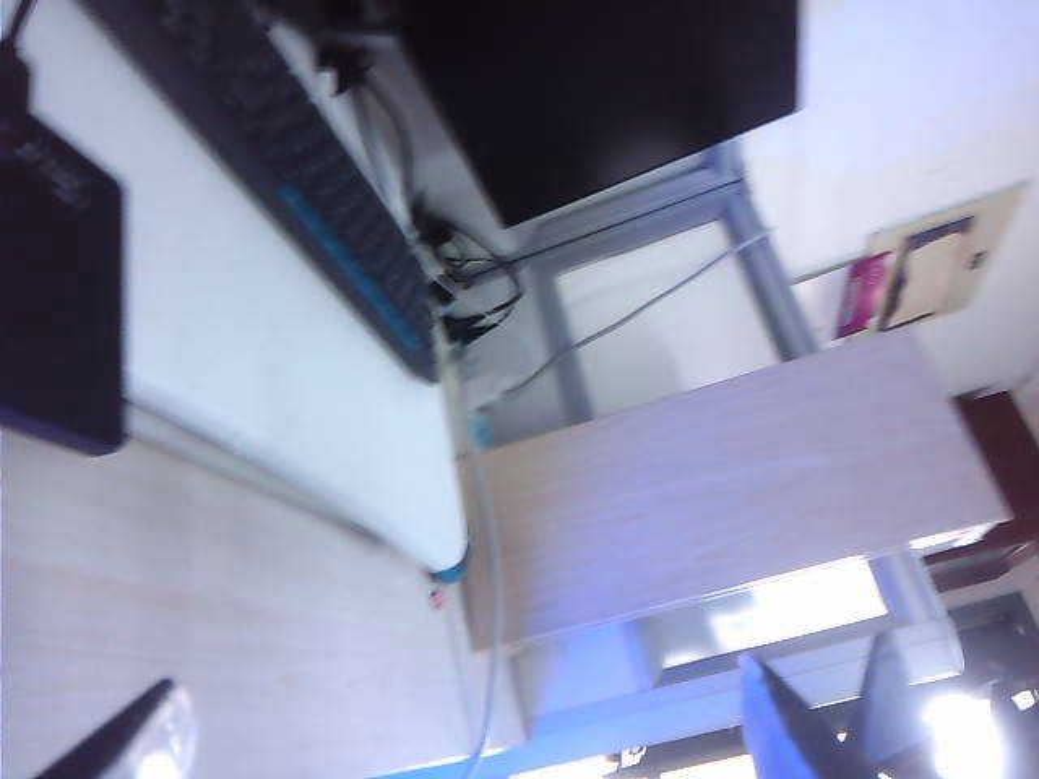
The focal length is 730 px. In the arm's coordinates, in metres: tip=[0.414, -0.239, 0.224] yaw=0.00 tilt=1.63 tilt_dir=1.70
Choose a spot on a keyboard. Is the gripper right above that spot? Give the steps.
Keyboard: pixel (206, 52)
Where the gripper would land: left of the image
Gap right in the image ~ -0.149 m (measured in the arm's xy plane; from this camera angle, the point appears right of the landing spot)
Gap up in the image ~ 0.340 m
Image right, in the arm's axes = (cos(yaw), sin(yaw)) = (cos(0.00), sin(0.00)) = (1.000, 0.000)
Image up, in the arm's axes = (-sin(yaw), cos(yaw)) = (0.000, 1.000)
Move = gap right * image right + gap up * image up = -0.149 * (1.000, 0.000) + 0.340 * (0.000, 1.000) = (-0.149, 0.340) m
New position = tip + move = (0.414, -0.239) + (-0.149, 0.340) = (0.265, 0.101) m
Distance to move = sqrt((-0.149)**2 + 0.340**2) = 0.371 m
Lined up (within 0.02 m)? 0.371 >= 0.02, so no
